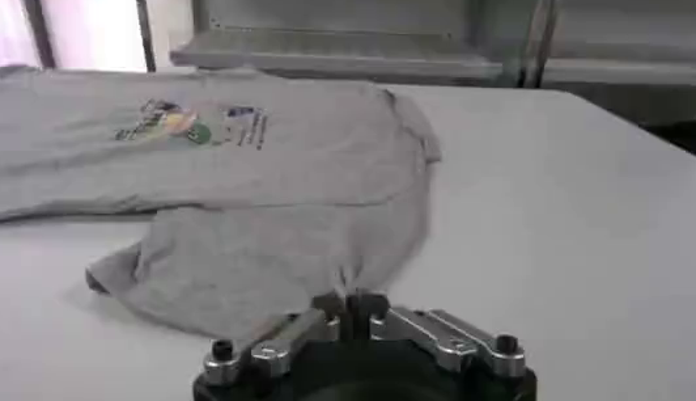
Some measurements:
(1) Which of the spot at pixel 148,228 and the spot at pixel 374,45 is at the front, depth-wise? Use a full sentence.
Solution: Of the spot at pixel 148,228 and the spot at pixel 374,45, nearest the camera position is the spot at pixel 148,228.
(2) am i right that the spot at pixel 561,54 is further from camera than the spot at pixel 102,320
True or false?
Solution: True
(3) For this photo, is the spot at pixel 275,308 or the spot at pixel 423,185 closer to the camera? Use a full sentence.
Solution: In the depth comparison of the spot at pixel 275,308 and the spot at pixel 423,185, the closer one is the spot at pixel 275,308.
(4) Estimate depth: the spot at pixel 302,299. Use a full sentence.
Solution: The estimated depth of the spot at pixel 302,299 from the camera is 24.0 cm.
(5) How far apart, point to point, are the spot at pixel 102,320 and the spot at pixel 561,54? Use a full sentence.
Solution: The distance of the spot at pixel 102,320 from the spot at pixel 561,54 is about 155.6 cm.
